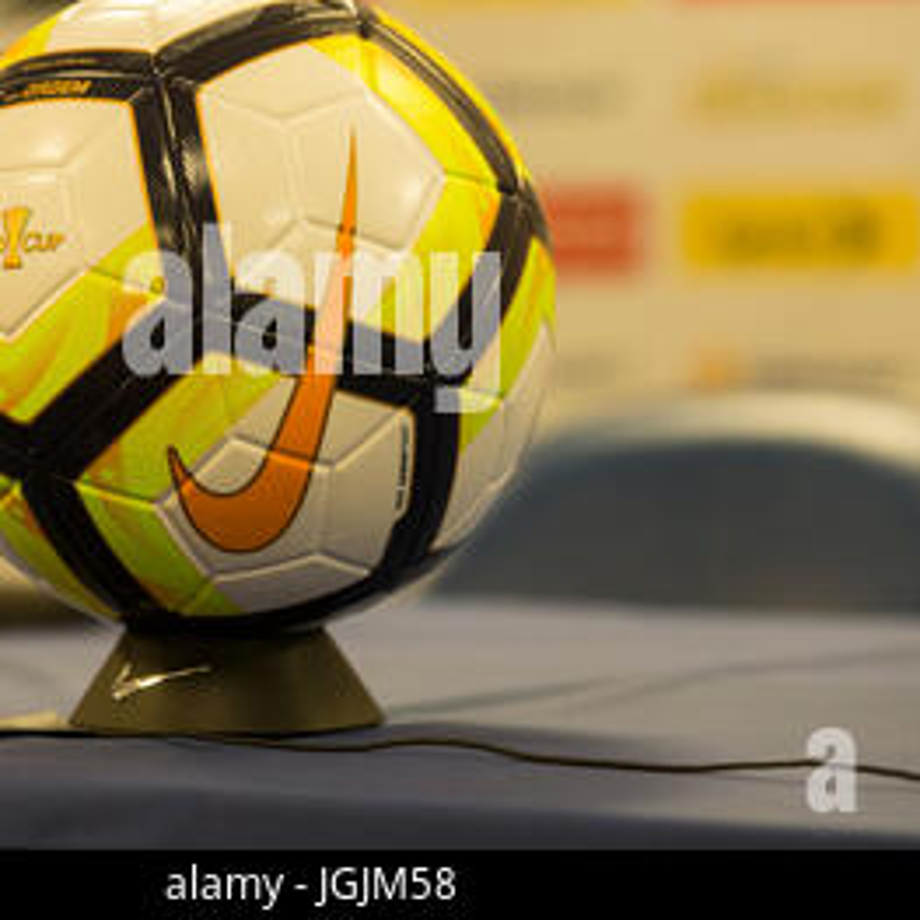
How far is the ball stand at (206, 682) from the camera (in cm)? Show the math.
Endpoints: (67, 719), (384, 717)
Physical size ≈ 9.7 cm
Apparent size = √((384 − 67)² + (719 − 717)²) = 317 px
Focal length ≈ 4360 px
Distance from the camera = focal length × physical size ÷ apparent size = 4360 × 9.7 ÷ 317 = 133.4 cm
